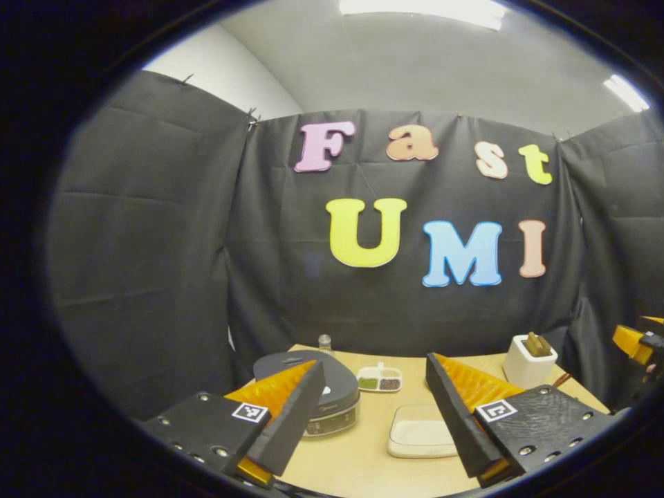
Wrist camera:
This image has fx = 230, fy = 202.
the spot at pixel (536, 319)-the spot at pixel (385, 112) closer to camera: the spot at pixel (536, 319)
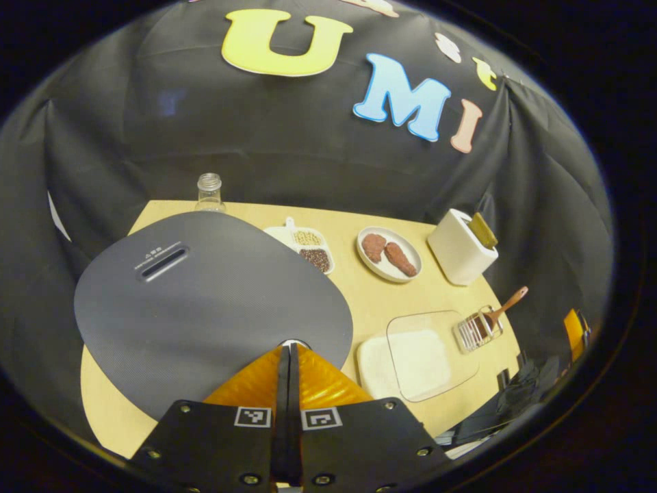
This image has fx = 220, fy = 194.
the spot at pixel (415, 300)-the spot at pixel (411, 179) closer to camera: the spot at pixel (415, 300)
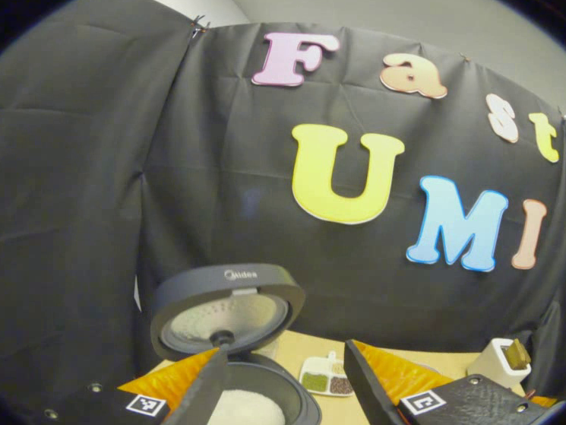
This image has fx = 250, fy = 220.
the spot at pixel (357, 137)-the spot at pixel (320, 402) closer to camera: the spot at pixel (320, 402)
